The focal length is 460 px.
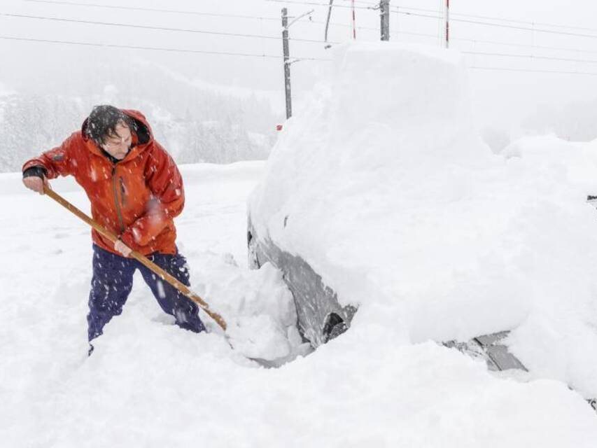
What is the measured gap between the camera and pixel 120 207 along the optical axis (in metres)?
2.88

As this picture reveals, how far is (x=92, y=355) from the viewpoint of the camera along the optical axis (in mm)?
2537

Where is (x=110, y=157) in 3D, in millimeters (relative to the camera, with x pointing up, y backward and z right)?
(389, -2688, -1107)

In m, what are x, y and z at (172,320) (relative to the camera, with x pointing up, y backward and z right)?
(-0.73, -3.46, -0.95)

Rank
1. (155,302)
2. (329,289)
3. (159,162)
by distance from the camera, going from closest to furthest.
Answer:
1. (329,289)
2. (159,162)
3. (155,302)

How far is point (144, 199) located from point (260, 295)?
43.4 inches

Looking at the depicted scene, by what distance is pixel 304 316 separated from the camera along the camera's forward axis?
288 cm

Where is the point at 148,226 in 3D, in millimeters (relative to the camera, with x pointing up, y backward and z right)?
(-16, -2839, -935)

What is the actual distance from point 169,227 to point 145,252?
0.23 meters

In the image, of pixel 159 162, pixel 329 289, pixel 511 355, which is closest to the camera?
pixel 511 355

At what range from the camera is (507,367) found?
5.77 ft

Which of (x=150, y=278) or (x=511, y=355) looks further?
(x=150, y=278)

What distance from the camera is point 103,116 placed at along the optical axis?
98.3 inches

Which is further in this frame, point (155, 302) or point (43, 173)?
point (155, 302)

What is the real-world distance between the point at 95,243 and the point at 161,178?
2.28 feet

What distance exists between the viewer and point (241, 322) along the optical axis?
3270 millimetres

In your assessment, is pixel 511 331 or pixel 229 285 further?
pixel 229 285

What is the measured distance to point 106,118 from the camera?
8.18 ft

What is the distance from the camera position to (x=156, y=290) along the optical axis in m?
3.12

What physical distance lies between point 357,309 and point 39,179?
206 cm

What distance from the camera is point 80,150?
2801 millimetres

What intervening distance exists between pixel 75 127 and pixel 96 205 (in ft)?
235

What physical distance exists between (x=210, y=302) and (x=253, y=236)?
2.65ft
